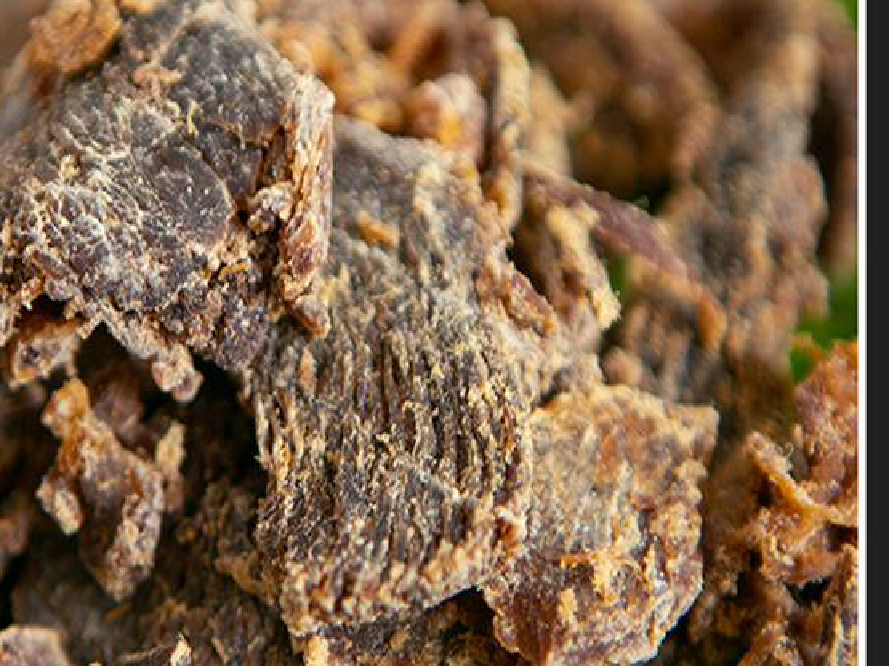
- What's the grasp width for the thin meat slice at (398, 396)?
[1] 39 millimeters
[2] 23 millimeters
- [2]
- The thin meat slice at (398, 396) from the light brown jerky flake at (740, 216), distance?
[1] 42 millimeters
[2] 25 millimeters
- [1]
